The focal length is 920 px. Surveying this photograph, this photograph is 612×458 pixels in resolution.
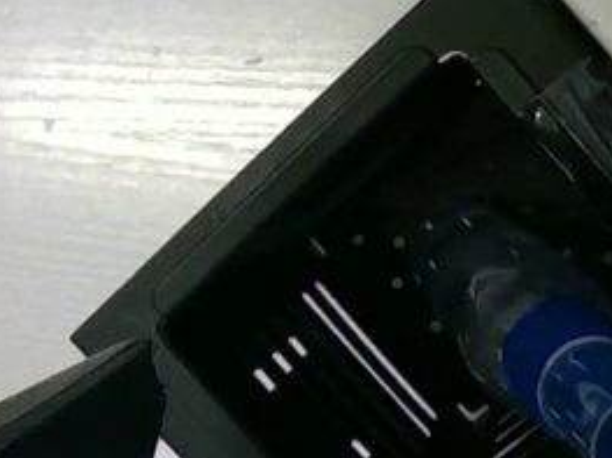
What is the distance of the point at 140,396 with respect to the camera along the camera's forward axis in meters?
0.146

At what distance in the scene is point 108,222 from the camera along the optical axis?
31.7 cm

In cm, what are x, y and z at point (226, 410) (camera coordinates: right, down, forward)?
(-1.4, 3.3, 17.2)

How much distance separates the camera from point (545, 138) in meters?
0.150

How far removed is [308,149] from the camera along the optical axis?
16.1 cm

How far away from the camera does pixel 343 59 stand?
0.943 feet

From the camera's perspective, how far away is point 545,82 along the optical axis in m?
0.148

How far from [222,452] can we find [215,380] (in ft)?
0.044

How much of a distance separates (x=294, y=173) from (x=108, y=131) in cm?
16.4

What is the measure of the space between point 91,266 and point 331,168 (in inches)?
6.98

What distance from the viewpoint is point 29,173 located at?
0.322m

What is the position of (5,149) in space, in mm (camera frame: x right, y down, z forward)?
(-98, -26, 323)

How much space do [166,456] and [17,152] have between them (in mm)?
114

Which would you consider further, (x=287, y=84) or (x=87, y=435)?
(x=287, y=84)

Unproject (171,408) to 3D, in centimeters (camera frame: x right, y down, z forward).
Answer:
(-2.4, 3.3, 17.5)

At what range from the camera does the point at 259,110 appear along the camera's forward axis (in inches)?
11.71

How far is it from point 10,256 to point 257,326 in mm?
154

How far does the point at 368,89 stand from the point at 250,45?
145 mm

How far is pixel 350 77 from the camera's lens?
158mm
